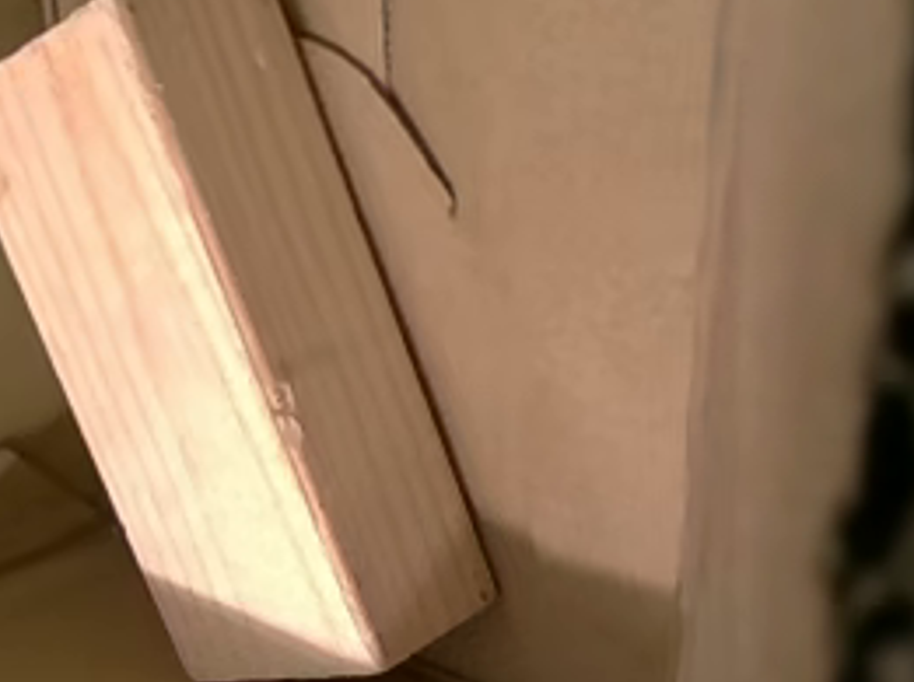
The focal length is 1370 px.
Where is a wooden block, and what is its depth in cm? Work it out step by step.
Location: (152, 152)
Edge pixels: (93, 5), (361, 674)
Span in pixels = sqrt((361 - 93)^2 + (674 - 5)^2) = 721 px
Real span ≈ 12.5 cm
Distance from the camera = focal length * real span / span in pixels = 1370 * 12.5 / 721 = 23.8 cm
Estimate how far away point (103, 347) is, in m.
0.262
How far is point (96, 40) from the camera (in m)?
0.230
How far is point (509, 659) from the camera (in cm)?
28.3
